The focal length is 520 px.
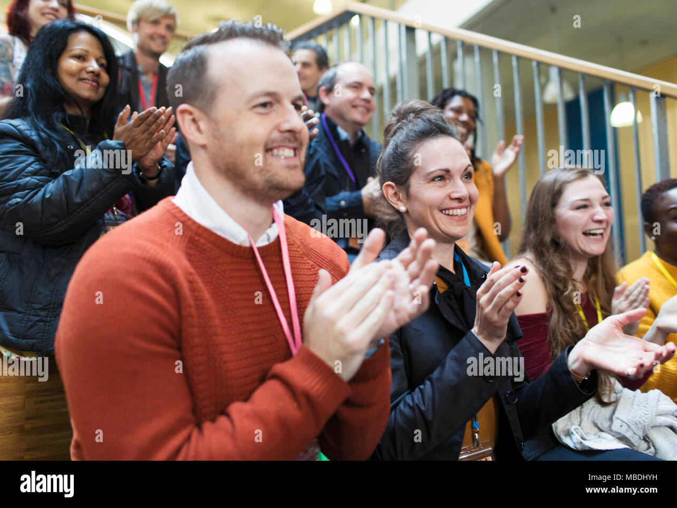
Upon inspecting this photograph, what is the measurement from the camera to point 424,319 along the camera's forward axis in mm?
1520

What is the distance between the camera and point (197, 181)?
1.05 m

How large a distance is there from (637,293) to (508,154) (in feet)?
4.98

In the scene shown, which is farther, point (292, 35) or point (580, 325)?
point (292, 35)

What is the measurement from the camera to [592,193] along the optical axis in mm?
2195

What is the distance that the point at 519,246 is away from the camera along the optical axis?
7.76 ft

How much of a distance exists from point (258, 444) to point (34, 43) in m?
1.77

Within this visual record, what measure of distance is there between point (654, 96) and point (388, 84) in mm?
1646

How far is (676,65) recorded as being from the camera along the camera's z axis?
19.4ft

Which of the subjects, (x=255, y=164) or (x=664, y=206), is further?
(x=664, y=206)

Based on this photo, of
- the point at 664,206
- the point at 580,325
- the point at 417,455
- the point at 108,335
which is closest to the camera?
the point at 108,335

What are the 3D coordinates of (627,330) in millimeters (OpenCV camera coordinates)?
(1052, 277, 1896)

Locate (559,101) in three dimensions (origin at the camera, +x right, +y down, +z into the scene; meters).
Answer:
(1.33, -0.92, 3.14)

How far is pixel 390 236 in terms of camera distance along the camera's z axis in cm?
186

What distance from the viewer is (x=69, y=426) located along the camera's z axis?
5.41 ft

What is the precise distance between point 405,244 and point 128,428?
3.46 ft

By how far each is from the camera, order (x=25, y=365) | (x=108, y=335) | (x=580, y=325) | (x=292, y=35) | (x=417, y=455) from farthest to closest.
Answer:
(x=292, y=35)
(x=580, y=325)
(x=25, y=365)
(x=417, y=455)
(x=108, y=335)

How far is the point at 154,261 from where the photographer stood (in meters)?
0.91

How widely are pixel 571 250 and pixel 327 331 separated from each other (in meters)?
1.65

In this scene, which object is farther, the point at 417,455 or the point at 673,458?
the point at 673,458

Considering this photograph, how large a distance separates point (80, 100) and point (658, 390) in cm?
238

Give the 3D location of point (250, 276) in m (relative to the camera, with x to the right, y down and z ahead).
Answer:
(-0.17, 0.04, 1.03)

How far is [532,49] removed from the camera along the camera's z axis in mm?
3222
